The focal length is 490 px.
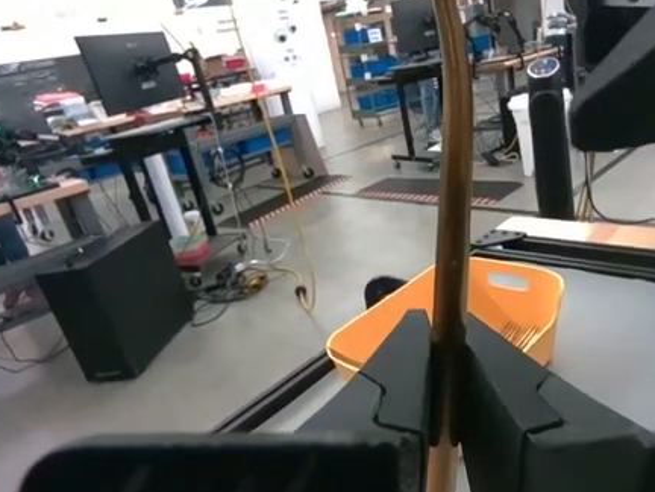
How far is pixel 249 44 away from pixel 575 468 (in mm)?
5599

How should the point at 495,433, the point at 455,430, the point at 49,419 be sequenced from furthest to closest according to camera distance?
the point at 49,419 → the point at 455,430 → the point at 495,433

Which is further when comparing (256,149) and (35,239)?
(256,149)

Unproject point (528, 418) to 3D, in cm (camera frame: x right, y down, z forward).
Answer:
(2.5, 2.2, 5.8)

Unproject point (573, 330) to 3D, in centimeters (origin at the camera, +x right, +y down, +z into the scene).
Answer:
(25.1, 8.6, 47.2)

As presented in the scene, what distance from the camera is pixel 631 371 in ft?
1.298

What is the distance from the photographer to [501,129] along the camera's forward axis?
469.1 centimetres

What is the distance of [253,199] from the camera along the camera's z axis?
4768mm

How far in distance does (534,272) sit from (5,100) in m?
4.138

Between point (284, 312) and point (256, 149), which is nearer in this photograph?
point (284, 312)

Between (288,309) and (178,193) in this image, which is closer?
(288,309)

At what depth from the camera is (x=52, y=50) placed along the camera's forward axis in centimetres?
417.1

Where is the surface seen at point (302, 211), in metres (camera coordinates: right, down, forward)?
(-0.208, -0.305, 4.457)

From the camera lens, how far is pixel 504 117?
461.7cm

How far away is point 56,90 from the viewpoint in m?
4.029

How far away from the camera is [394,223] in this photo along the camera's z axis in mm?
3647

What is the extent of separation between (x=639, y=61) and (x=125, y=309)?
250.2 cm

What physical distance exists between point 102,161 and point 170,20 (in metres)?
2.258

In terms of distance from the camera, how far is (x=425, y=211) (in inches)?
147.71

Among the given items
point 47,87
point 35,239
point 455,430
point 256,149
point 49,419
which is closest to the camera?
point 455,430

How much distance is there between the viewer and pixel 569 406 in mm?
60

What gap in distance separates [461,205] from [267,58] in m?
5.625

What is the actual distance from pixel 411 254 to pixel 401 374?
3021 mm
